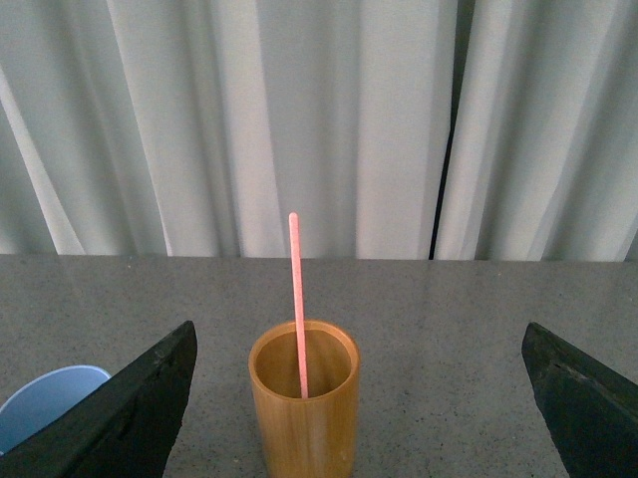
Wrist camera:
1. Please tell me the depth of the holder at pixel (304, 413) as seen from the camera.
259 mm
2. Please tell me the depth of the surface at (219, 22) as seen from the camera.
483 mm
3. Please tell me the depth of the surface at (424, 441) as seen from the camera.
364 mm
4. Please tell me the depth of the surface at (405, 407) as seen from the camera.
396 mm
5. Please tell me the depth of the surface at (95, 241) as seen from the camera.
650 mm
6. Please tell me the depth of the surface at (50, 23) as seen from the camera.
499 mm
